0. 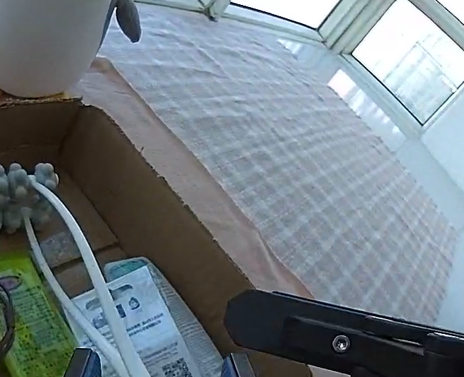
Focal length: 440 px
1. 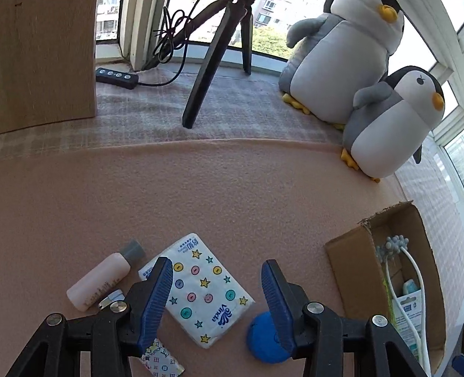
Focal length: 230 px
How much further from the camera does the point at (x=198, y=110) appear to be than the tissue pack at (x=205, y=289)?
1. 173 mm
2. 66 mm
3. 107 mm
3.
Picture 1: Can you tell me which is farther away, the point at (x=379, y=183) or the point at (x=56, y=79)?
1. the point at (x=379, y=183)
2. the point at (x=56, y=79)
1.
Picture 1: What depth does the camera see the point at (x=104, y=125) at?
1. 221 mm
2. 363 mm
1.
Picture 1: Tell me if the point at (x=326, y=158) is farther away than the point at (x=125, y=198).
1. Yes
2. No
1.
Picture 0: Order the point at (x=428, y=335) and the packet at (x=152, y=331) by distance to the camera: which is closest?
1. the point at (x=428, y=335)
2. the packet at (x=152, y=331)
1.
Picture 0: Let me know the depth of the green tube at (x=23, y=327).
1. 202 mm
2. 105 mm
1.
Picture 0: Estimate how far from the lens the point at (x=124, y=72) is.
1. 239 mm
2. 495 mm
2.
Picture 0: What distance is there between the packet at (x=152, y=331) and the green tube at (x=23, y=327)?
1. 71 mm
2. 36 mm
1.
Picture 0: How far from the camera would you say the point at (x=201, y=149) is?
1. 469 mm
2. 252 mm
1.
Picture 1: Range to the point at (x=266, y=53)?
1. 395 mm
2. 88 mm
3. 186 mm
1.
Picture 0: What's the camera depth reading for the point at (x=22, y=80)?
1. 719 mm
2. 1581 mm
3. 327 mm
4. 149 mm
3.
